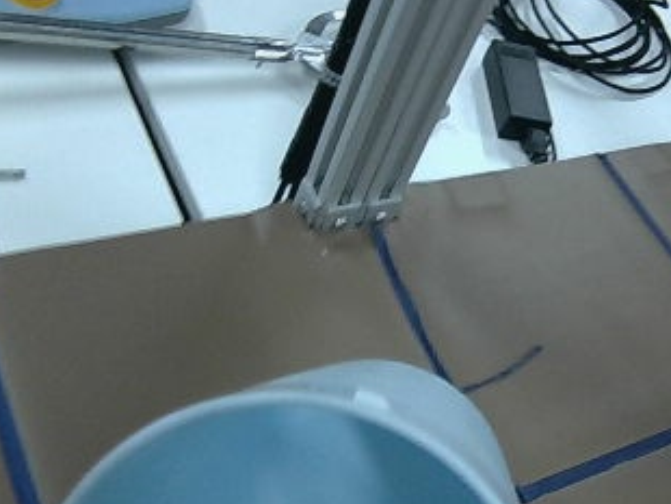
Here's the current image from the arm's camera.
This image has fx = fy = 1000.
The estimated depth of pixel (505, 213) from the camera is 73.4 cm.
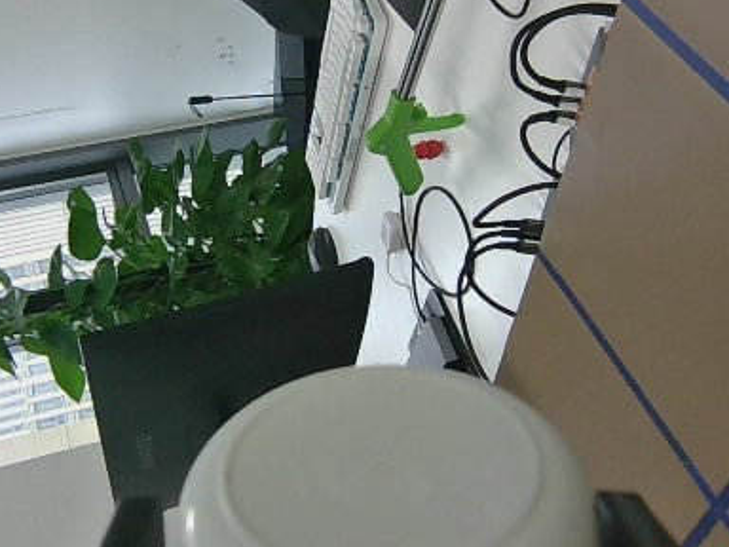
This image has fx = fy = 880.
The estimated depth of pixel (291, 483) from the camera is 13.4 cm.
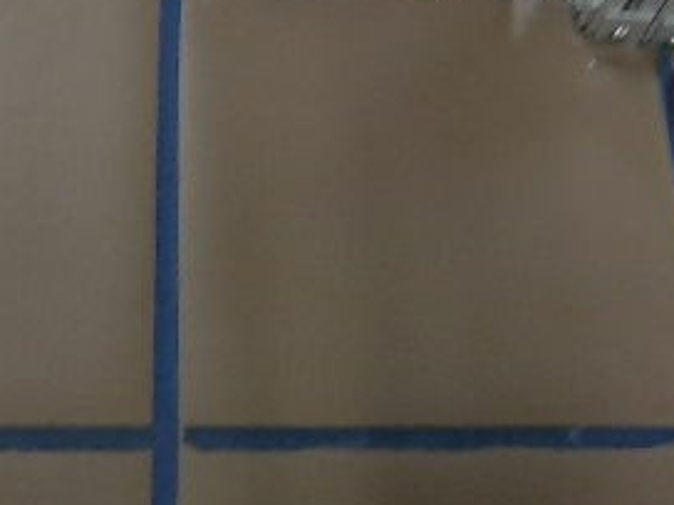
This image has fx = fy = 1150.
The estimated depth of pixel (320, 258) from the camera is 49.4 cm.
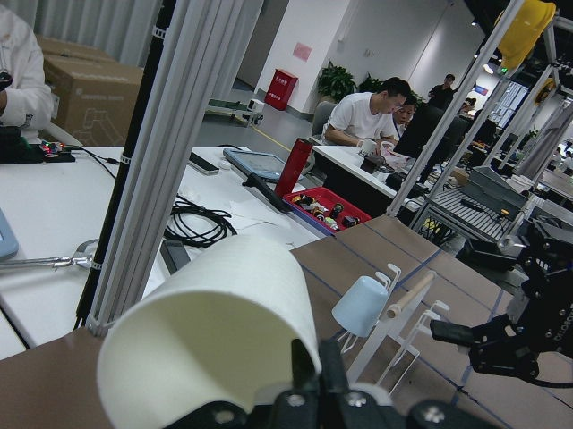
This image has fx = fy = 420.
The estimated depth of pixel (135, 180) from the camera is 48.9 cm.
